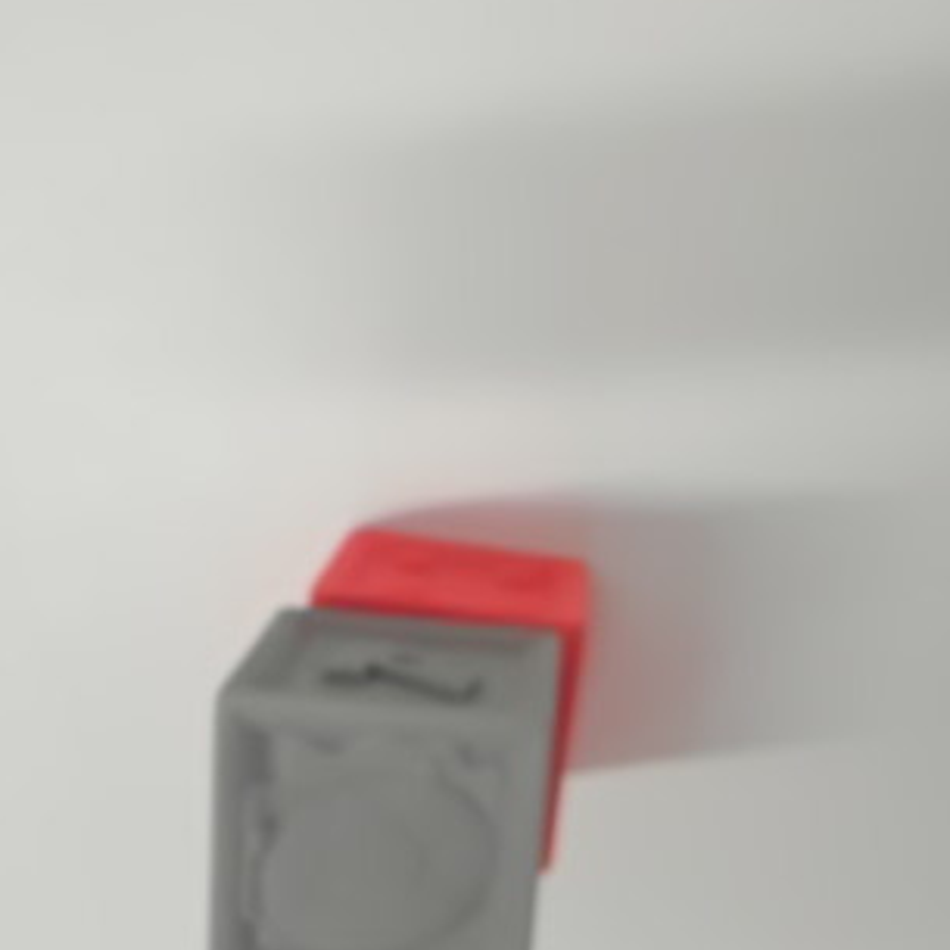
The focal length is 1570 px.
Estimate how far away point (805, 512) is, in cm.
35.1
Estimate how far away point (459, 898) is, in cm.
26.5
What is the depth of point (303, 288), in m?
0.34
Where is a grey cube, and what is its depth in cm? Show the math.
Position in the image: (384, 745)
Opposite edges: (220, 794), (542, 824)
Span in pixels = √((542 − 220)² + (824 − 794)²) = 323 px
Actual span ≈ 5.3 cm
Distance from the camera = focal length × actual span / span in pixels = 1570 × 5.3 / 323 = 25.8 cm
